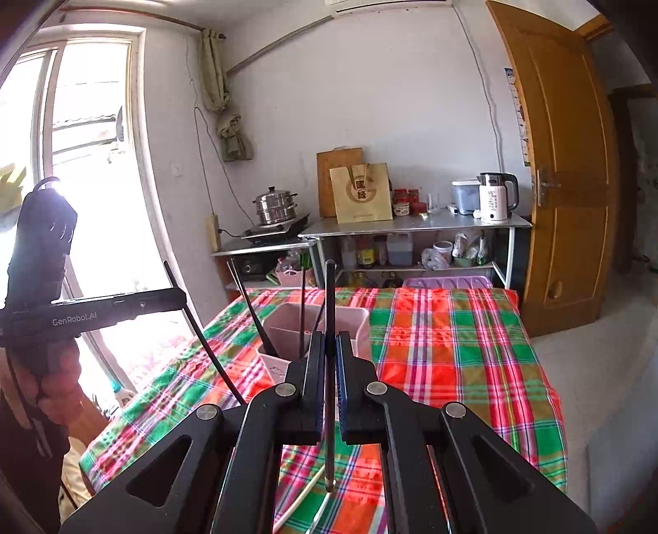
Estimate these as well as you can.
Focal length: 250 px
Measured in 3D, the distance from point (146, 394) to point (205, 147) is 5 ft.
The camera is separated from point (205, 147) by 5 ft.
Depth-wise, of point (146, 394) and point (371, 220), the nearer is point (146, 394).
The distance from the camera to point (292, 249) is 5 ft.
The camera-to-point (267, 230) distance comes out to 5 ft.
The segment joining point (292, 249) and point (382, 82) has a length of 4 ft.
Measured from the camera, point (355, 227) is 4 ft away.
